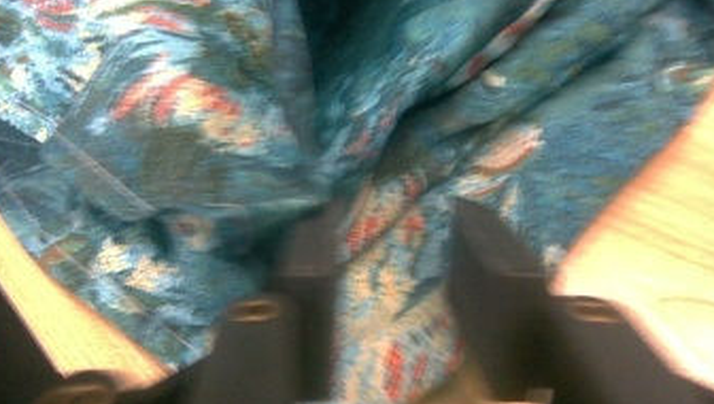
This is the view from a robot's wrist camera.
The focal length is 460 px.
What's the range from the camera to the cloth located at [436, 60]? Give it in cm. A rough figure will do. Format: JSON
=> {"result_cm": 10}
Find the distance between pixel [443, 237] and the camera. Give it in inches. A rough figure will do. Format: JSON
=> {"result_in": 4}
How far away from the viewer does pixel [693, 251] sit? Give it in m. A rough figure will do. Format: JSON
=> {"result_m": 0.10}
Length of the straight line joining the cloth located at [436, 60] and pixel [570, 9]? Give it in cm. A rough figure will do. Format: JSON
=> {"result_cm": 4}
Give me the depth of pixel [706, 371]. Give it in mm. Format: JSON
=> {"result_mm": 92}
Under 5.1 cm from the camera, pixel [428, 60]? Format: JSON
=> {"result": false}
